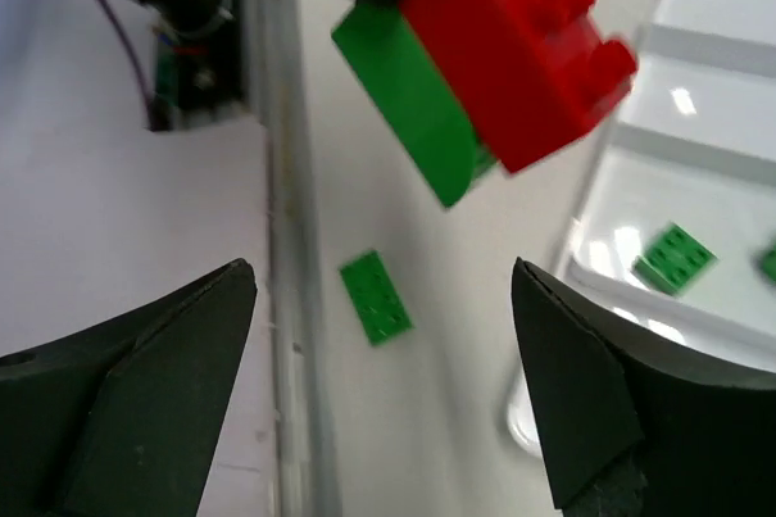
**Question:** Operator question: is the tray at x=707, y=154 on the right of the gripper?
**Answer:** Yes

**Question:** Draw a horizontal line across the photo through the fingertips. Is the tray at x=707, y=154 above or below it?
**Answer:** Above

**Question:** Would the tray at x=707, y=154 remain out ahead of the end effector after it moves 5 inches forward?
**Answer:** Yes

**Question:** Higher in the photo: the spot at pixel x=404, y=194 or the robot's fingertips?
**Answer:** The spot at pixel x=404, y=194

